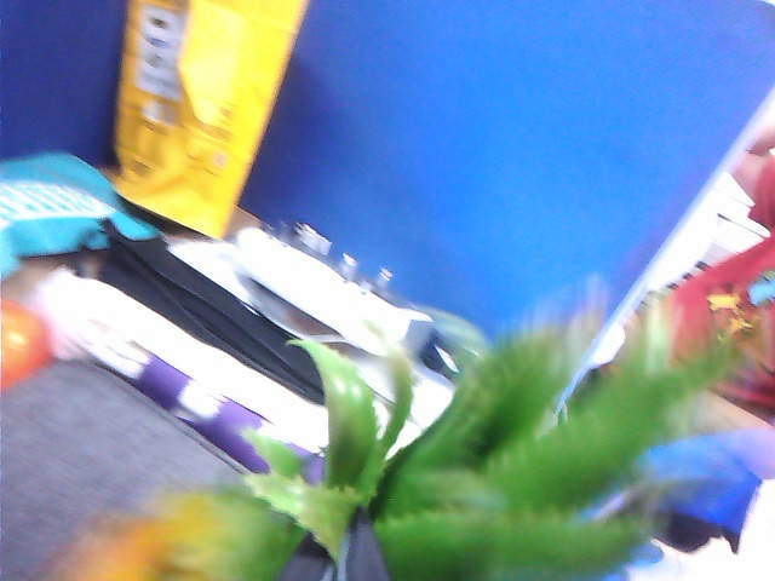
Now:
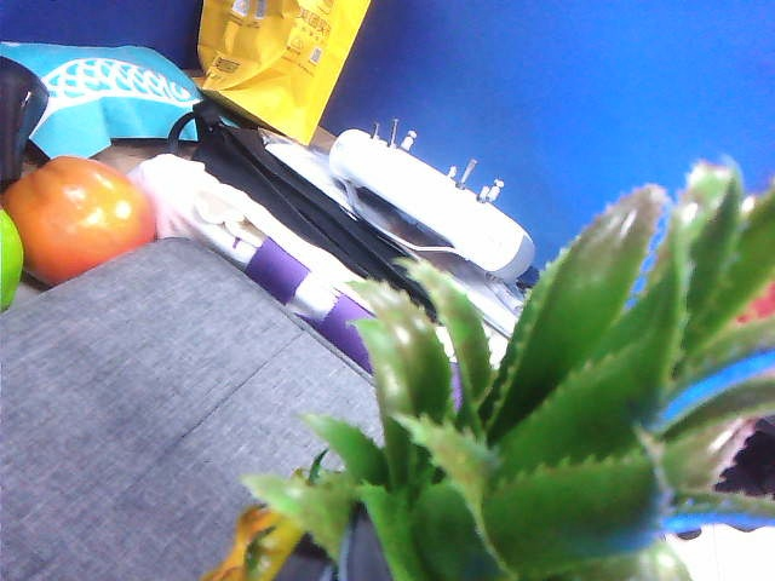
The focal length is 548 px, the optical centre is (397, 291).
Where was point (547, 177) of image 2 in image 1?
[448, 252]
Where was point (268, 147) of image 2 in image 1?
[174, 250]
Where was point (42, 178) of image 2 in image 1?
out of view
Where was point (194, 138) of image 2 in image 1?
[105, 246]
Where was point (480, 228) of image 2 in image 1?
[365, 319]
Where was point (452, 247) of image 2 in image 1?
[342, 337]
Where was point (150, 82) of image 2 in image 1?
[59, 199]
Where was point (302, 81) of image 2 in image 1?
[210, 183]
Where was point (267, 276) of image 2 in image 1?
[154, 388]
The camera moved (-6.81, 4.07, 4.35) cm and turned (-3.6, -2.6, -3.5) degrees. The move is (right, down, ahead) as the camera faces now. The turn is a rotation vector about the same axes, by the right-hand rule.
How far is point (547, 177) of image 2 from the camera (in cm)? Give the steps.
In image 1: (448, 252)
Lens distortion: small
Without the rotation = (448, 252) rotated by (3.6, 2.6, 3.5) degrees = (477, 221)
Parallax in x = 477 - 547 = -70 px
Pixels from centre = 477 - 397 = 80 px
Depth = (focal length * move right - pixels from centre * move ahead) / parallax = (548 * (-6.81) - 80 * 4.35) / (-70) = (-3731.88 - 348) / (-70) = -4079.88 / (-70) = 58.3 cm
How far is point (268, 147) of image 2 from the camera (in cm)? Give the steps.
In image 1: (174, 250)
Lens distortion: small
Without the rotation = (174, 250) rotated by (3.6, 2.6, 3.5) degrees = (205, 203)
Parallax in x = 205 - 268 = -63 px
Pixels from centre = 205 - 397 = -192 px
Depth = (focal length * move right - pixels from centre * move ahead) / parallax = (548 * (-6.81) - (-192) * 4.35) / (-63) = (-3731.88 - (-835.2)) / (-63) = -2896.68 / (-63) = 46.0 cm
